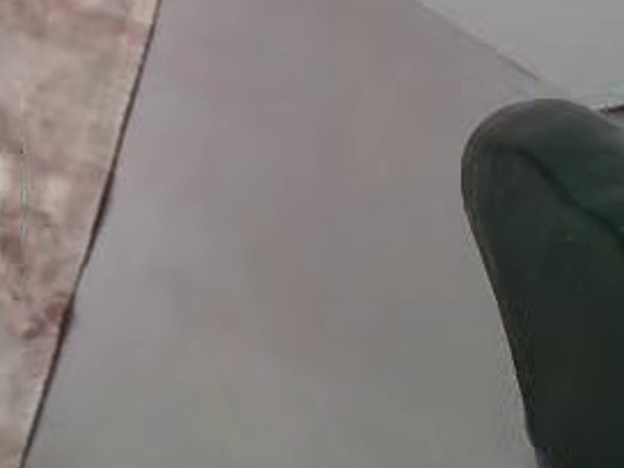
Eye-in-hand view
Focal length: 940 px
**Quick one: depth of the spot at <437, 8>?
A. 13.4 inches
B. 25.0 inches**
B

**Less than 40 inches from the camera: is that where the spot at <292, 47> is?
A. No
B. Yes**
B

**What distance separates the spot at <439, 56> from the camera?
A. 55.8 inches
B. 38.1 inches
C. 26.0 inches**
C

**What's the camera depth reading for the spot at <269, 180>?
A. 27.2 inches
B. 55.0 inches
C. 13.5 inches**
A

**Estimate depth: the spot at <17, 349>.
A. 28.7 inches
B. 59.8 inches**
A

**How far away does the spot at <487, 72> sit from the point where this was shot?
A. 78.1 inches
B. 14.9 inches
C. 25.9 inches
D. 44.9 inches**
C

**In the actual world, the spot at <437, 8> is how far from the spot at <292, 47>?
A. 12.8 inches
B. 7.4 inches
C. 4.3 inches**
C

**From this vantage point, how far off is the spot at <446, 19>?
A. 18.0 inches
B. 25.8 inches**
B

